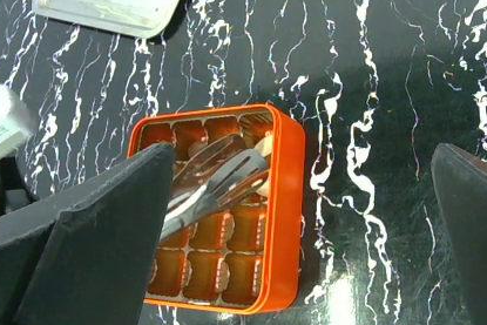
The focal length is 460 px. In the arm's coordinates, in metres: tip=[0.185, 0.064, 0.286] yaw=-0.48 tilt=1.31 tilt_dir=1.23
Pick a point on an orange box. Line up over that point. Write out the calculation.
Orange box: at (291, 234)
Spot straight below the gripper: (457, 238)
Offset right in the picture ≈ -0.143 m
Offset up in the picture ≈ 0.010 m
Picture right, in the arm's axes = (cos(yaw), sin(yaw)) = (cos(-0.48), sin(-0.48)) = (0.887, -0.462)
Picture up, in the arm's axes = (-sin(yaw), cos(yaw)) = (0.462, 0.887)
Move = offset right * picture right + offset up * picture up = -0.143 * (0.887, -0.462) + 0.010 * (0.462, 0.887) = (-0.122, 0.075) m
New position = tip + move = (0.185, 0.064) + (-0.122, 0.075) = (0.063, 0.139) m
Distance to move = sqrt((-0.122)^2 + 0.075^2) = 0.143 m
Lined up before moving (within 0.02 m)? 0.143 >= 0.02, so no
